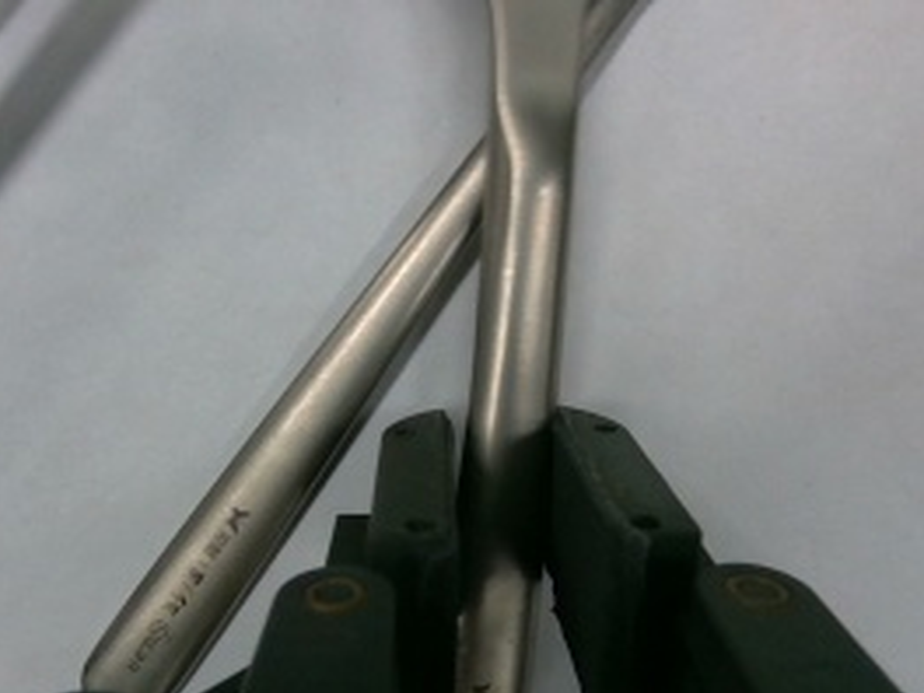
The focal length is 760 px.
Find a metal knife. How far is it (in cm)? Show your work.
Location: (292, 456)
Endpoints: (272, 406), (339, 456)
Size in the image = √((339 − 272)² + (456 − 406)²) = 84 px
Real size ≈ 1.2 cm
Depth = focal length × real size ÷ size in the image = 760 × 1.2 ÷ 84 = 10.9 cm
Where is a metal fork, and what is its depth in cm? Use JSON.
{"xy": [512, 316], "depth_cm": 9.1}
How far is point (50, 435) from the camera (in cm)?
11.1
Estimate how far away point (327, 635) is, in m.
0.061
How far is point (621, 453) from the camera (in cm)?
8.3
